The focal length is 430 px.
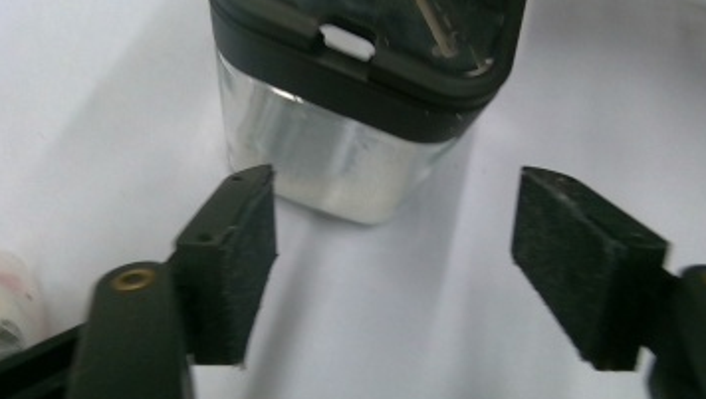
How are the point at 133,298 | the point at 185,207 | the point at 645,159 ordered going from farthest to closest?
the point at 645,159, the point at 185,207, the point at 133,298

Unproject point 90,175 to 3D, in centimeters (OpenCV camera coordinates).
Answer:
(-9.4, -0.9, 15.3)

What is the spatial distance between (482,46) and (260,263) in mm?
72

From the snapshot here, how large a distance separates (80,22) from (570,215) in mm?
197

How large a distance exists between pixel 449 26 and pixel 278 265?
0.097m

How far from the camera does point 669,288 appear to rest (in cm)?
6.9

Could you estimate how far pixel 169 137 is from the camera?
0.164 meters

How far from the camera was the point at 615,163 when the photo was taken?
0.204 metres

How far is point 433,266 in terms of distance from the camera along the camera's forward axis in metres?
0.166

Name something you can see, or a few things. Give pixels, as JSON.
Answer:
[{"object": "jar", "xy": [359, 82]}]

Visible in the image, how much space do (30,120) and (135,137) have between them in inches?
1.47

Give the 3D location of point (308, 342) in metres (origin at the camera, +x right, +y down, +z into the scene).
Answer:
(-0.015, 0.048, 0.146)

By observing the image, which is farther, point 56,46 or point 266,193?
point 56,46

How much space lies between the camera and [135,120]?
0.164 m

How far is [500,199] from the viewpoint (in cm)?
18.4

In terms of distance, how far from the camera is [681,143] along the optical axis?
0.218 metres

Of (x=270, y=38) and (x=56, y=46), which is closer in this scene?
(x=270, y=38)

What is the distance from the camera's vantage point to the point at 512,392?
0.505 ft
